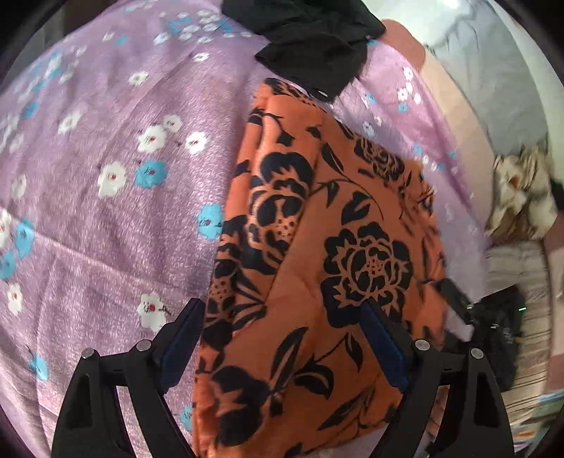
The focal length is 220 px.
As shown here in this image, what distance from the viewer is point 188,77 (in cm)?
11.4

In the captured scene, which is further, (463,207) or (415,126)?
(463,207)

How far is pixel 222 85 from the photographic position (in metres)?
0.127

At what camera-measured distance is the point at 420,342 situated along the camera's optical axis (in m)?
0.067

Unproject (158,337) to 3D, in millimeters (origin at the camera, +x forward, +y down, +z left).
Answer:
(70, 38, 49)

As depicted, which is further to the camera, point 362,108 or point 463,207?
point 463,207

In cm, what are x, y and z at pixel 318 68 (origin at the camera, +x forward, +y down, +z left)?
(19.6, -20.8, -4.5)

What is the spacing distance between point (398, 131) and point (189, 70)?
31.0cm

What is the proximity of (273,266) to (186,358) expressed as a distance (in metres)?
0.058

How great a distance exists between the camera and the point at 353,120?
0.215m

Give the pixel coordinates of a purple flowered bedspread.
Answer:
(105, 218)

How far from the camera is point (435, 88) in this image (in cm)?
26.5

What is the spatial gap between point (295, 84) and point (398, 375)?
245 mm

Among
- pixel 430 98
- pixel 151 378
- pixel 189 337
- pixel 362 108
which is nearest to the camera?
pixel 151 378

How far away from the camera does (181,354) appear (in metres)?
0.073

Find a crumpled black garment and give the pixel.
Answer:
[314, 46]

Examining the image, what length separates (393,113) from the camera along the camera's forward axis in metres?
0.312

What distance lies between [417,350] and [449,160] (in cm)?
50.2

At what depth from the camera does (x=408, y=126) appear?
0.327 meters
